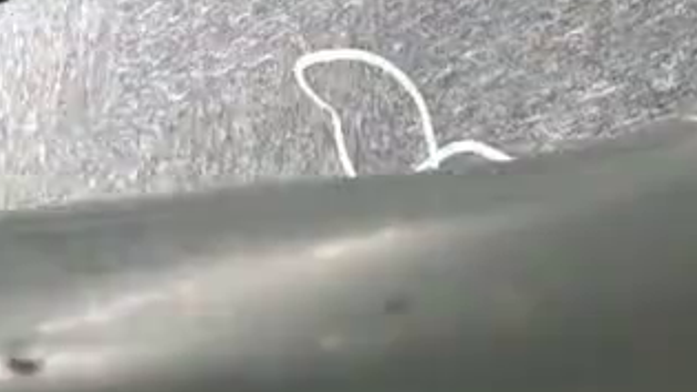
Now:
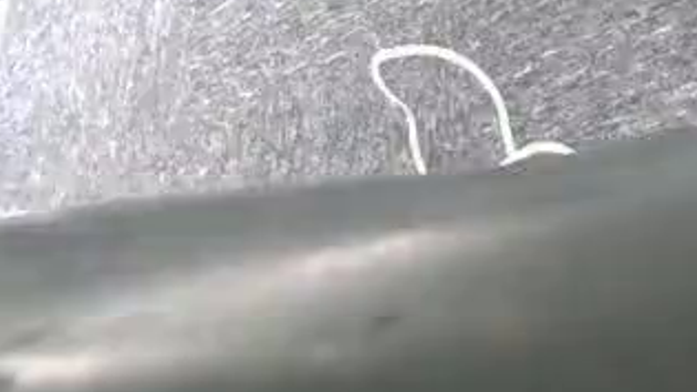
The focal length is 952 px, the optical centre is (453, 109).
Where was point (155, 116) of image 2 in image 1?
[84, 119]
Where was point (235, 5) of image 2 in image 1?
[163, 8]
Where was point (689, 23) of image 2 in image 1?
[599, 25]
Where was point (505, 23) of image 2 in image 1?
[427, 25]
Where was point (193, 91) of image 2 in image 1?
[122, 95]
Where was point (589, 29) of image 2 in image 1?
[506, 31]
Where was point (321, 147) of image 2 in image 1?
[251, 148]
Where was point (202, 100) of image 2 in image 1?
[131, 104]
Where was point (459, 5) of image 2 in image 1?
[382, 8]
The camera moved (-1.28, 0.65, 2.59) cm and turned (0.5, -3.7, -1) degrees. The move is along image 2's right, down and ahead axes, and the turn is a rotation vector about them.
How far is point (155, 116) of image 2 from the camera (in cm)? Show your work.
Match in image 1: (84, 119)
Lens distortion: small
Without the rotation = (84, 119) rotated by (-0.5, 3.7, 1) degrees = (153, 121)
Disparity in y = 121 − 116 = 5 px, too small to triangulate
Estimated depth ≈ 113.7 cm
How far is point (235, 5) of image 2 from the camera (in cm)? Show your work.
Match in image 1: (163, 8)
Lens distortion: small
Without the rotation = (163, 8) rotated by (-0.5, 3.7, 1) degrees = (231, 14)
Disparity in y = 14 − 5 = 9 px, too small to triangulate
Estimated depth ≈ 108.8 cm
